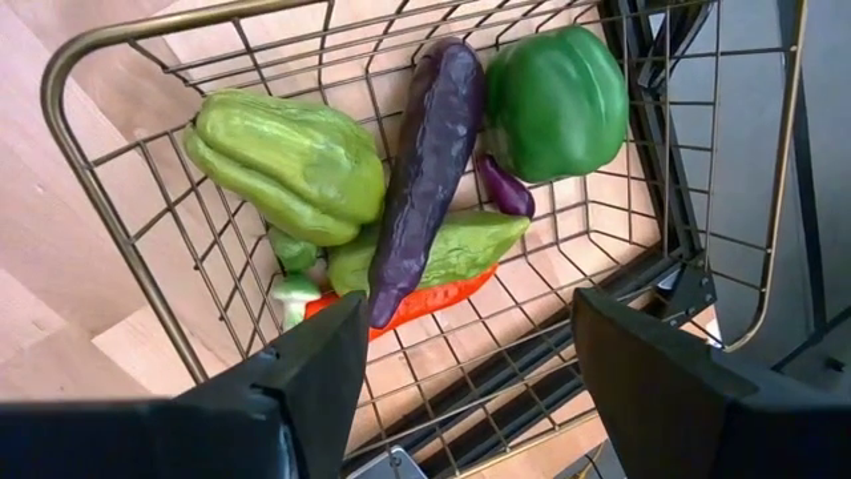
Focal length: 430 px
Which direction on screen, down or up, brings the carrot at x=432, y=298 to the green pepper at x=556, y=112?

up

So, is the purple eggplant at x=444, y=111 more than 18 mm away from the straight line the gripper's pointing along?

Yes.

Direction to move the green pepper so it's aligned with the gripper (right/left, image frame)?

left

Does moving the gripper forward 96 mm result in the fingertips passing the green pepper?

No.

